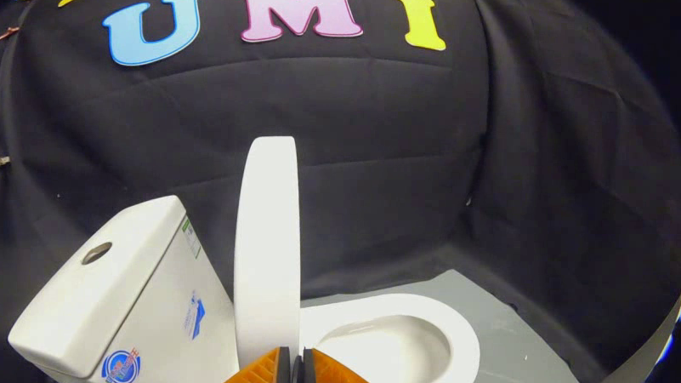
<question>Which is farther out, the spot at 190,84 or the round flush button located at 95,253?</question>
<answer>The spot at 190,84</answer>
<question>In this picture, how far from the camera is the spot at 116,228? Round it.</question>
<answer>35 centimetres</answer>
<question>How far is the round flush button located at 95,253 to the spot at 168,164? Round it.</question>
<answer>58 centimetres</answer>
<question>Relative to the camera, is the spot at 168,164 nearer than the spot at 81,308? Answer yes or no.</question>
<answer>No</answer>
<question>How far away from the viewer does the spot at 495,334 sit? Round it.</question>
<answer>95 centimetres</answer>
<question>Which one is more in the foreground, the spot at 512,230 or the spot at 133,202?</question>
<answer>The spot at 133,202</answer>
